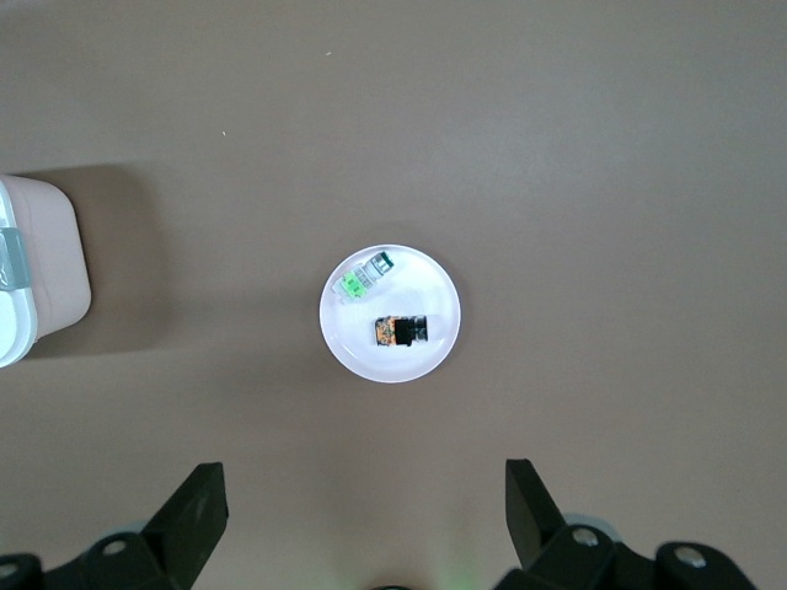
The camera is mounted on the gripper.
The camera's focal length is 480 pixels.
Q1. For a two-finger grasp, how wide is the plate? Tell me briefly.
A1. 18.5 cm, roughly.

